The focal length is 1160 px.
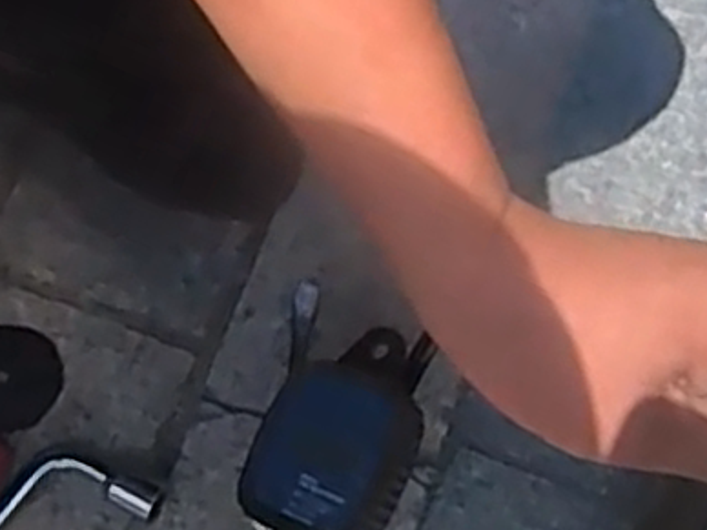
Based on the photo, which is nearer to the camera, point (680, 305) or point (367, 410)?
point (680, 305)

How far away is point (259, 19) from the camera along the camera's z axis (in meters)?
0.34

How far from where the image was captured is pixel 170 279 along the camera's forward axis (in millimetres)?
721

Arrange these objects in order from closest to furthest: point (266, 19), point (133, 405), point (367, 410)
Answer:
point (266, 19) < point (367, 410) < point (133, 405)

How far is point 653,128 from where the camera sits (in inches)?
30.25

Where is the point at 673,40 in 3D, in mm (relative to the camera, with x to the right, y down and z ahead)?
(217, -152, 784)

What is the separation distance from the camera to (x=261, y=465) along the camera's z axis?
0.58 meters

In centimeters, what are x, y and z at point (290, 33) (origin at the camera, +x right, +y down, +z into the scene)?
(-1.8, -6.7, 33.5)

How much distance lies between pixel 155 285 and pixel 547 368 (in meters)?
0.41

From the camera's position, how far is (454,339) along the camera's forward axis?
370 millimetres

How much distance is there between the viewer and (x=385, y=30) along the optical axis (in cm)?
33.5

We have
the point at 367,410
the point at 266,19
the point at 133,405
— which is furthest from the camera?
the point at 133,405

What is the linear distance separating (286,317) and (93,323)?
11.8 centimetres

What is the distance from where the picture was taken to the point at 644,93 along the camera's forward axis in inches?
30.47

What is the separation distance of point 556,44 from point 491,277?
0.46 m

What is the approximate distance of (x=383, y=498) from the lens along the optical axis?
55.9cm

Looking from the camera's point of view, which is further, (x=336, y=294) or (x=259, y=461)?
(x=336, y=294)

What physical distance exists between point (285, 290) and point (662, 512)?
26.4 cm

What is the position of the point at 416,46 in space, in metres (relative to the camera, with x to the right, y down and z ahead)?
(0.018, -0.064, 0.338)

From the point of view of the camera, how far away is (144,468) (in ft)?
2.24

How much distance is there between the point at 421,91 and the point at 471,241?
4.7 centimetres

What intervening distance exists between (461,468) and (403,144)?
393mm

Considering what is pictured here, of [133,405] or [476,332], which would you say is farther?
[133,405]
